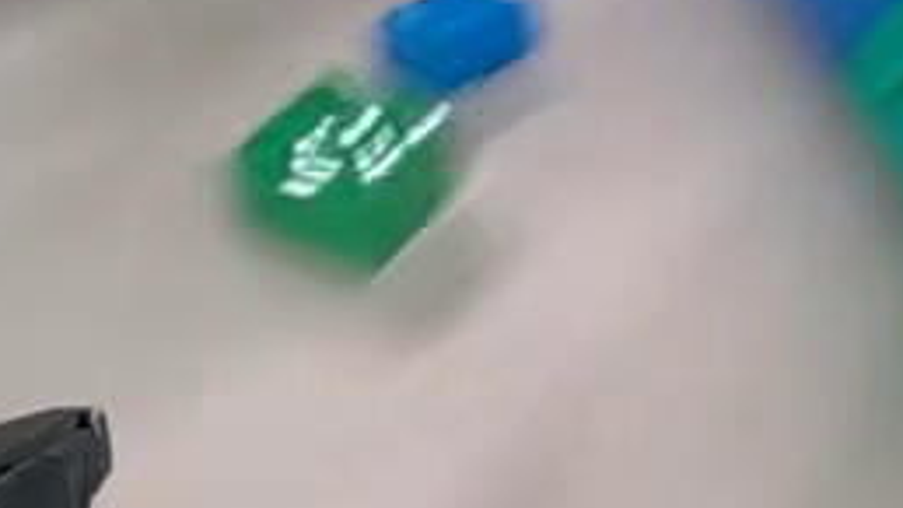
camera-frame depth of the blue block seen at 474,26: 299 mm
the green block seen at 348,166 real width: 38 mm
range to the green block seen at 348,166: 257 mm
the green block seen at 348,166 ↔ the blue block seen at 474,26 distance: 59 mm
